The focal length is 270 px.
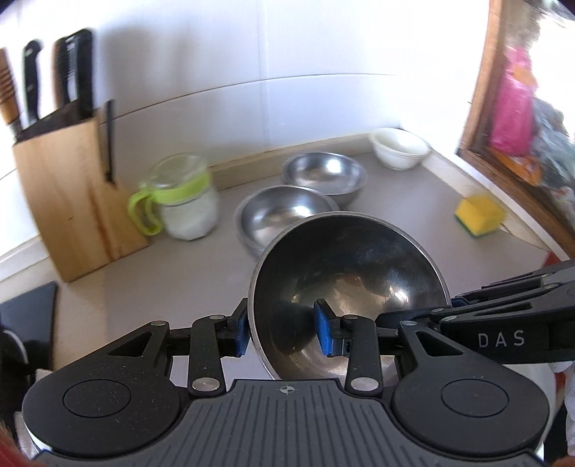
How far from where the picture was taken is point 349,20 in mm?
327

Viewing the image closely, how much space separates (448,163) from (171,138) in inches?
19.57

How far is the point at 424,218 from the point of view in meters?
0.39

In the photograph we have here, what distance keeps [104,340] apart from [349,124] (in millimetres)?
539

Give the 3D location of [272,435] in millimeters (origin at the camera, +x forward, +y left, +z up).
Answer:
(44, 3, -40)

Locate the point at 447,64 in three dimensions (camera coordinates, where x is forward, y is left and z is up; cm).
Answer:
(35.4, -30.2, 33.1)

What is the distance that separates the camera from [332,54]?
364mm

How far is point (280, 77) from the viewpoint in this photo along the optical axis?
0.37m

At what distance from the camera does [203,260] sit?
1.102 ft

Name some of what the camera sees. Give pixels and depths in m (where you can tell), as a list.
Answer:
- lidded jar [185,196]: 0.307 m
- white bowl [401,148]
- wooden knife block [68,201]: 0.249 m

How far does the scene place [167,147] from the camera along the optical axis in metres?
0.36

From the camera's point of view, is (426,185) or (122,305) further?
(426,185)

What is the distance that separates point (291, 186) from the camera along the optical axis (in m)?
0.34

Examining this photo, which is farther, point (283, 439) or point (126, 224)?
point (126, 224)

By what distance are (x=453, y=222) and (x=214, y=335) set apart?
1.380 ft

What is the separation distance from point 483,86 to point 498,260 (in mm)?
291

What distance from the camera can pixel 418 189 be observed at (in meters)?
0.44

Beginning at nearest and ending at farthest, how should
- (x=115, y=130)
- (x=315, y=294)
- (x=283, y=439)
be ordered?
(x=283, y=439) → (x=315, y=294) → (x=115, y=130)
